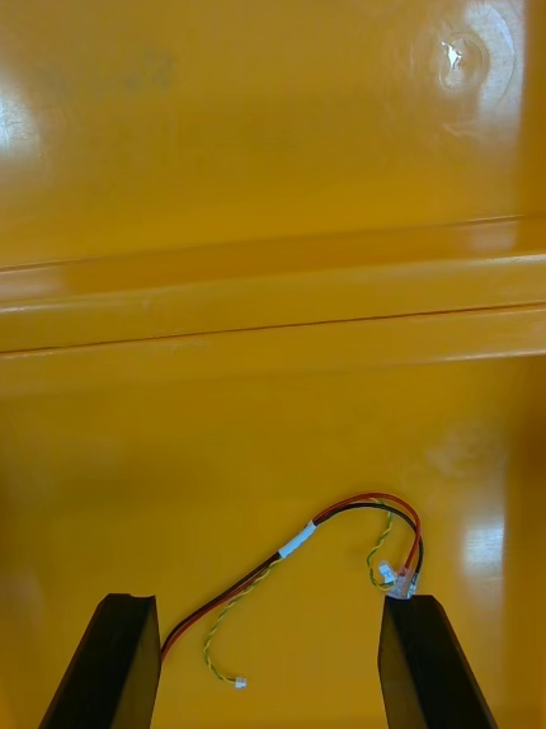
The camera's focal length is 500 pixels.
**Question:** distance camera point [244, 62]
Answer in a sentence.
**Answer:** It's 18.2 cm away.

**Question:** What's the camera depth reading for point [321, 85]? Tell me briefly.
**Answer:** Depth: 18.3 cm.

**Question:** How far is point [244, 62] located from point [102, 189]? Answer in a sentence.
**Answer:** My estimate is 7.2 cm.

